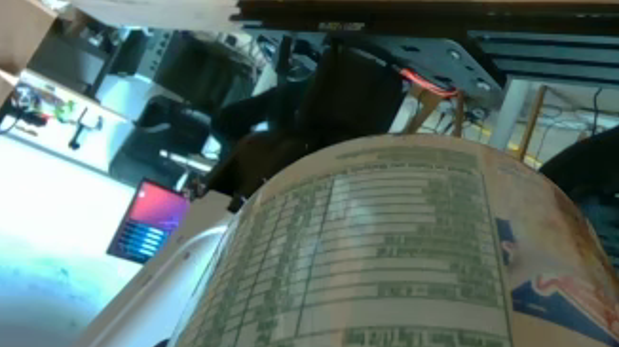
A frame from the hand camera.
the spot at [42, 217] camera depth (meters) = 4.082
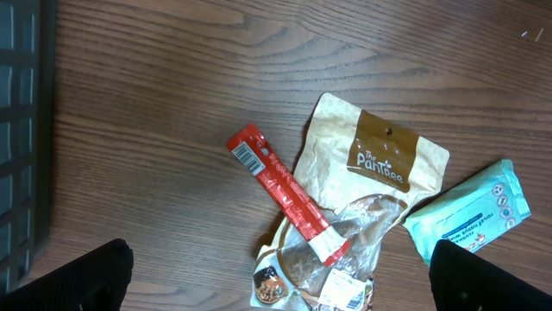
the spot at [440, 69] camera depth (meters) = 0.275
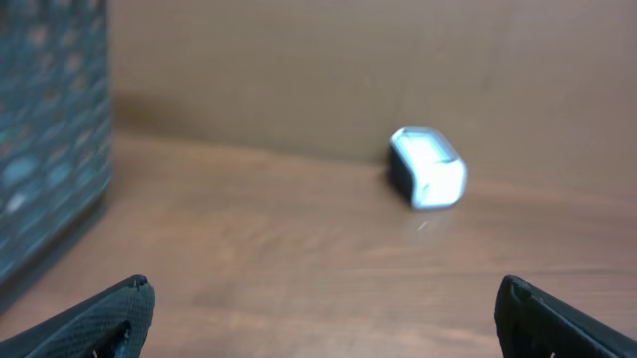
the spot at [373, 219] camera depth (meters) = 0.469
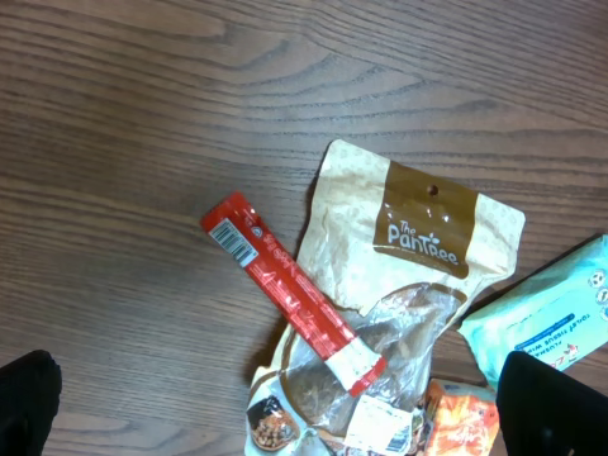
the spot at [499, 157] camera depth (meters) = 0.296
